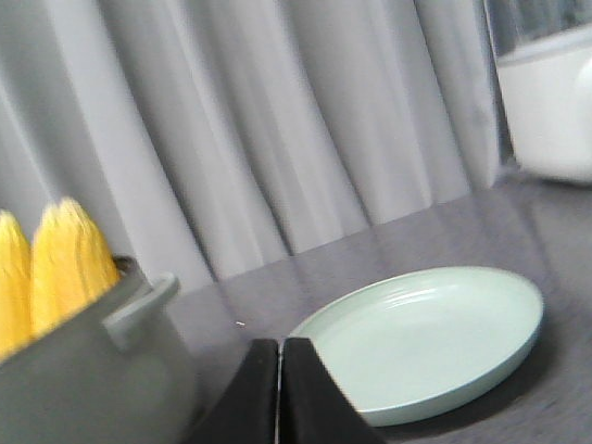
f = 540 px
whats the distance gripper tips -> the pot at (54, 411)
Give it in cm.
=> About 25.8 cm
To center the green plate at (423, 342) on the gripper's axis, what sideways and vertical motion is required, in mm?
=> 112 mm right; 146 mm down
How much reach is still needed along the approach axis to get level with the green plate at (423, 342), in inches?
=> About 9.9 in
